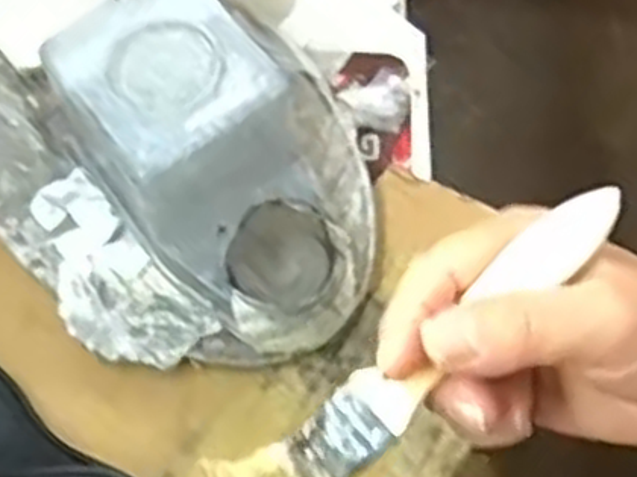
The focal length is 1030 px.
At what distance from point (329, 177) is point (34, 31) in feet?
0.740

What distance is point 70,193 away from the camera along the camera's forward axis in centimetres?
63.5

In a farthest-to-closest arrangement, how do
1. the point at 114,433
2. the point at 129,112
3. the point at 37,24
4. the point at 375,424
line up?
the point at 37,24 > the point at 114,433 > the point at 129,112 > the point at 375,424

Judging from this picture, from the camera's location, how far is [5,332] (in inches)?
24.55

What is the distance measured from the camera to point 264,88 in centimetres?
53.8

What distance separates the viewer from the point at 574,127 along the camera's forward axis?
1.616 meters

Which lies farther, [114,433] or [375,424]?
[114,433]

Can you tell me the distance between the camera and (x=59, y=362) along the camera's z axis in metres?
0.612

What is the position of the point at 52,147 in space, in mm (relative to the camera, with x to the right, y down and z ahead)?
(-175, -60, 667)

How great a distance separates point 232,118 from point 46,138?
19.2 centimetres

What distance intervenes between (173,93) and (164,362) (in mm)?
157

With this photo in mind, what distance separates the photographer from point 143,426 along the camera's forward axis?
0.600m

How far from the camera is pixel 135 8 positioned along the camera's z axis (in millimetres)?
567

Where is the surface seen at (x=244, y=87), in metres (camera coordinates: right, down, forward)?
(-0.039, -0.080, 0.539)

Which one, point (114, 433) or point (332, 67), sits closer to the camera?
point (114, 433)

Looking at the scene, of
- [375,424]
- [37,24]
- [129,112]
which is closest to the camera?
[375,424]

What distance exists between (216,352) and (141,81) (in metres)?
0.165

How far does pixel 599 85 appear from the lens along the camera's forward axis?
1.643 m

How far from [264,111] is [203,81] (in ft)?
0.121

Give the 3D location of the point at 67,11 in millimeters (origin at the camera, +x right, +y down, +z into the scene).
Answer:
(-170, -154, 686)

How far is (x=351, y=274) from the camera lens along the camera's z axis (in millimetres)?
603

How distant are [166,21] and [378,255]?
188 millimetres
